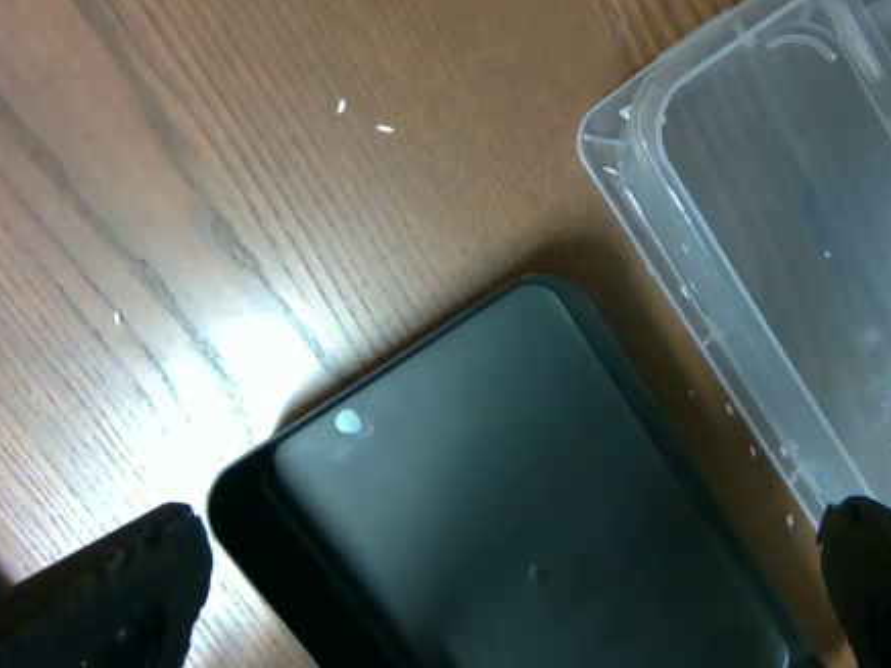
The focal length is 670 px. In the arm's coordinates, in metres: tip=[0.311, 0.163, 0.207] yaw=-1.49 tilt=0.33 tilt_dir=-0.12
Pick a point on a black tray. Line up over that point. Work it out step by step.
Black tray: pixel (526, 485)
Spot straight below the gripper: (474, 311)
Gap right in the image ~ 0.026 m
Gap up in the image ~ -0.086 m
Image right, in the arm's axes = (cos(yaw), sin(yaw)) = (cos(-1.49), sin(-1.49)) = (0.081, -0.997)
Image up, in the arm's axes = (-sin(yaw), cos(yaw)) = (0.997, 0.081)
Move = gap right * image right + gap up * image up = 0.026 * (0.081, -0.997) + (-0.086) * (0.997, 0.081) = (-0.084, -0.033) m
Target = tip + move = (0.311, 0.163) + (-0.084, -0.033) = (0.227, 0.130) m
Distance to move = sqrt((-0.084)**2 + (-0.033)**2) = 0.090 m
Already lined up (within 0.02 m)? 0.090 >= 0.02, so no
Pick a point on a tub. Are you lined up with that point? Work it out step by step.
Tub: pixel (873, 240)
Spot straight below the gripper: (474, 311)
Gap right in the image ~ 0.190 m
Gap up in the image ~ 0.037 m
Image right, in the arm's axes = (cos(yaw), sin(yaw)) = (cos(-1.49), sin(-1.49)) = (0.081, -0.997)
Image up, in the arm's axes = (-sin(yaw), cos(yaw)) = (0.997, 0.081)
Move = gap right * image right + gap up * image up = 0.190 * (0.081, -0.997) + 0.037 * (0.997, 0.081) = (0.052, -0.186) m
Target = tip + move = (0.311, 0.163) + (0.052, -0.186) = (0.363, -0.023) m
Distance to move = sqrt(0.052**2 + (-0.186)**2) = 0.193 m
Lined up (within 0.02 m)? 0.193 >= 0.02, so no
